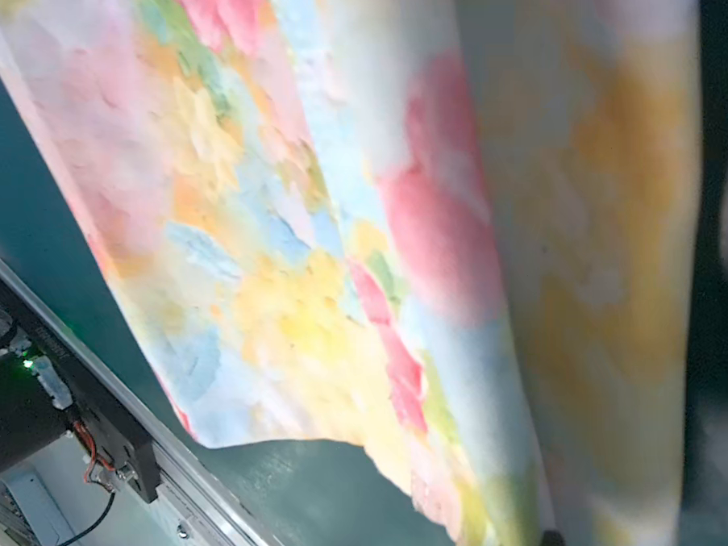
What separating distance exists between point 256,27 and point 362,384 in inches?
3.62

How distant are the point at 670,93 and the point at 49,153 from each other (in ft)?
0.60

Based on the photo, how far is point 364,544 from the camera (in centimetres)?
22.4

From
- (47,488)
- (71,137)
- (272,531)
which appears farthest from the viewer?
(47,488)

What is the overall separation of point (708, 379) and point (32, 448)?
1.397 ft

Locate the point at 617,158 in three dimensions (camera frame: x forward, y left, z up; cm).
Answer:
(7.5, -3.8, 1.7)

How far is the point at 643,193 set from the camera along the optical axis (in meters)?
0.07

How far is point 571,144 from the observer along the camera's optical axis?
0.08 m

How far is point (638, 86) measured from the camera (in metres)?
0.07

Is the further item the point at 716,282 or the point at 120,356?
the point at 120,356

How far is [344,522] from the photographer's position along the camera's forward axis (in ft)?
0.75

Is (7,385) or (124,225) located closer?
(124,225)

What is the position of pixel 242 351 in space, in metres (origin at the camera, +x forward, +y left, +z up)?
(0.193, 0.036, -0.023)

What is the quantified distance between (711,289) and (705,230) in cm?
1.0

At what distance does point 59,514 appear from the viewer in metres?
0.84

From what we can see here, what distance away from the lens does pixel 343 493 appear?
8.56 inches

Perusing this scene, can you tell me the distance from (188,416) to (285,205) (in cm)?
10.1

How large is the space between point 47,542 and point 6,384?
518mm

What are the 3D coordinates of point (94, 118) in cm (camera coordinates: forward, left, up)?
(18.1, 7.2, 4.2)

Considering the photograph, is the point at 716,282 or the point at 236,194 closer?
the point at 716,282

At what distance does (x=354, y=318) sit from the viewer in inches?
5.98

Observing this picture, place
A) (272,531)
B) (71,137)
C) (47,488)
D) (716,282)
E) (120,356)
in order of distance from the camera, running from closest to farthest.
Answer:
(716,282)
(71,137)
(272,531)
(120,356)
(47,488)

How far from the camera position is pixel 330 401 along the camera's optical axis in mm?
178
